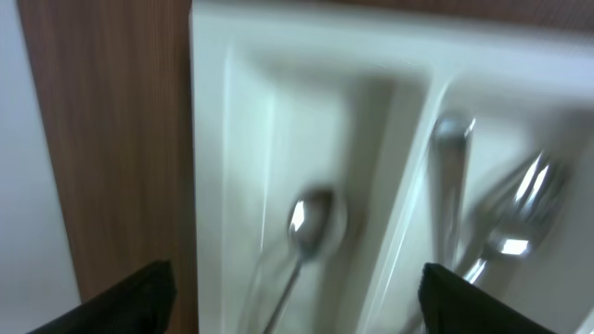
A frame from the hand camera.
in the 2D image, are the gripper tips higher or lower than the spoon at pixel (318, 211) lower
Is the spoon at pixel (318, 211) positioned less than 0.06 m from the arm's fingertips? no
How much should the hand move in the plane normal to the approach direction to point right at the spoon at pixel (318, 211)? right by 0.017 m / down by 0.053 m
